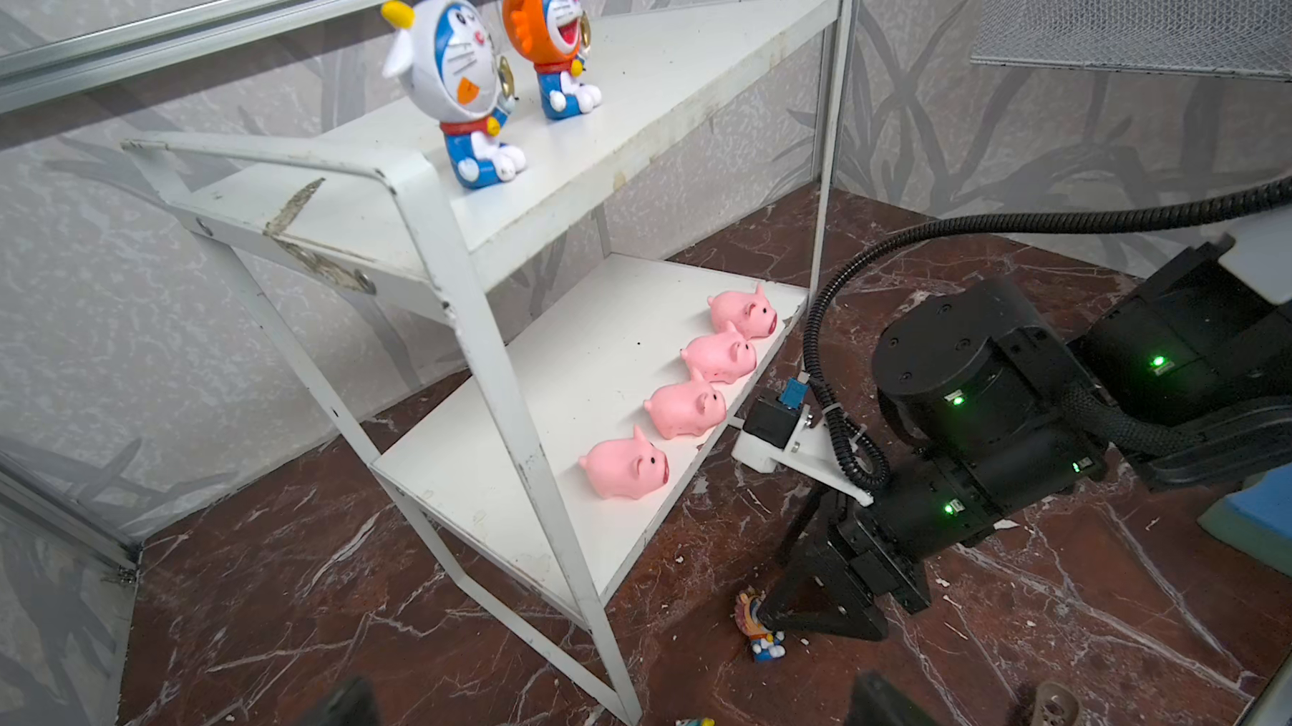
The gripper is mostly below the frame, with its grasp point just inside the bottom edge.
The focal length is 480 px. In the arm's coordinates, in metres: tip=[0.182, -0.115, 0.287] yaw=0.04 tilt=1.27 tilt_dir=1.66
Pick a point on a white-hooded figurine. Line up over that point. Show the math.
White-hooded figurine: pixel (445, 61)
Where the gripper would land: below the picture
Offset right in the picture ≈ -0.028 m
Offset up in the picture ≈ 0.123 m
Picture right, in the arm's axes = (cos(yaw), sin(yaw)) = (cos(0.04), sin(0.04)) = (0.999, 0.040)
Picture up, in the arm's axes = (-sin(yaw), cos(yaw)) = (-0.040, 0.999)
Move = offset right * picture right + offset up * picture up = -0.028 * (0.999, 0.040) + 0.123 * (-0.040, 0.999) = (-0.033, 0.122) m
Goal = tip + move = (0.182, -0.115) + (-0.033, 0.122) = (0.149, 0.007) m
Length of the move = sqrt((-0.033)^2 + 0.122^2) = 0.126 m
Already lined up (within 0.02 m)? 0.126 >= 0.02, so no
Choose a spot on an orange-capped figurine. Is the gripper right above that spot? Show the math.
Orange-capped figurine: pixel (560, 43)
Where the gripper would land: below the picture
Offset right in the picture ≈ -0.003 m
Offset up in the picture ≈ 0.177 m
Picture right, in the arm's axes = (cos(yaw), sin(yaw)) = (cos(0.04), sin(0.04)) = (0.999, 0.040)
Picture up, in the arm's axes = (-sin(yaw), cos(yaw)) = (-0.040, 0.999)
Move = offset right * picture right + offset up * picture up = -0.003 * (0.999, 0.040) + 0.177 * (-0.040, 0.999) = (-0.010, 0.177) m
Goal = tip + move = (0.182, -0.115) + (-0.010, 0.177) = (0.172, 0.062) m
Length of the move = sqrt((-0.010)^2 + 0.177^2) = 0.177 m
Lined up (within 0.02 m)? 0.177 >= 0.02, so no
